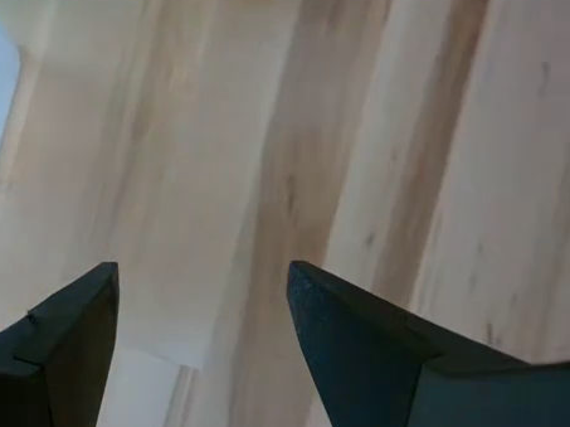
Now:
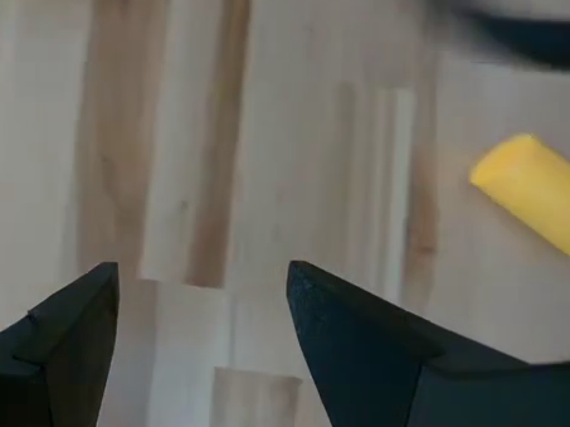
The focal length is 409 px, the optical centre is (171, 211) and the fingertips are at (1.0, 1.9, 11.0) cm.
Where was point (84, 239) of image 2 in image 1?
[258, 257]
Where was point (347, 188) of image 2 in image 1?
out of view
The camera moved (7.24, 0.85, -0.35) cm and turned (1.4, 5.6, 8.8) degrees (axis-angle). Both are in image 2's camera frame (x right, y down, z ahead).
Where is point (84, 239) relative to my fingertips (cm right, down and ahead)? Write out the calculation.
Match in image 1: (258, 257)
Lens distortion: small
Corrected for the turn = (258, 257) rotated by (-1.4, -5.6, -8.8) degrees = (224, 256)
Shift in x = 224 - 84 = 140 px
Pixels from centre = 224 - 171 = 53 px
Depth = (focal length * move right - pixels from centre * move ahead) / shift = (409 * 7.24 - 53 * (-0.35)) / 140 = (2961.16 - (-18.55)) / 140 = 2979.71 / 140 = 21.3 cm
Right of the camera = (x - centre x) * depth / focal length = (84 - 171) * 21.3 / 409 = -4.5 cm
Down from the camera = (y - centre y) * depth / focal length = (239 - 211) * 21.3 / 409 = 1.5 cm
Offset = (right, down, depth) - fingertips = (-4.5, 1.5, 21.3) - (1.0, 1.9, 11.0) = (-5.5, -0.4, 10.3) cm
Would closing now pinch that exact spot? no
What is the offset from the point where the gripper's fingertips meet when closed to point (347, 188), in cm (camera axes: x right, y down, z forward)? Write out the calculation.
Match in image 1: out of view, so can't triangulate
Estimated depth ~ 20.6 cm
Right of the camera = (x - centre x) * depth / focal length = (347 - 171) * 20.6 / 409 = 8.9 cm
Down from the camera = (y - centre y) * depth / focal length = (188 - 211) * 20.6 / 409 = -1.2 cm
Offset = (right, down, depth) - fingertips = (8.9, -1.2, 20.6) - (1.0, 1.9, 11.0) = (7.9, -3.1, 9.6) cm
Would closing now pinch that exact spot? no
